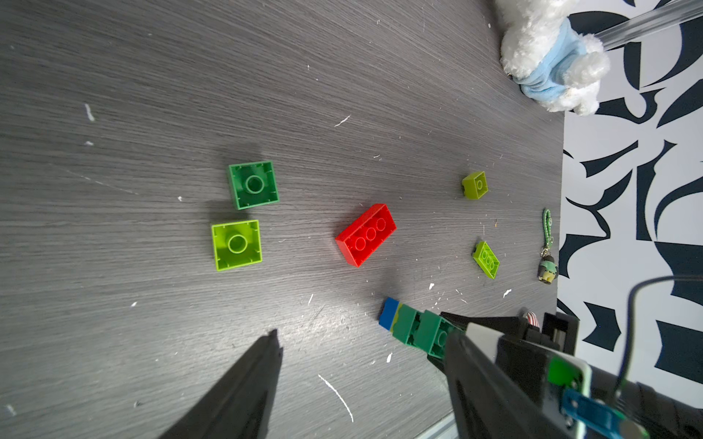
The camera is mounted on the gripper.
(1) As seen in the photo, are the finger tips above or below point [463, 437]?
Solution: above
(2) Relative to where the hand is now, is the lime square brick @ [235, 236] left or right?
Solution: left
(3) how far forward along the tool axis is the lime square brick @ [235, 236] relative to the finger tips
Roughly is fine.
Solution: 94 millimetres
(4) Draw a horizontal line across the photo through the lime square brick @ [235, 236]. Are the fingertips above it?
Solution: no
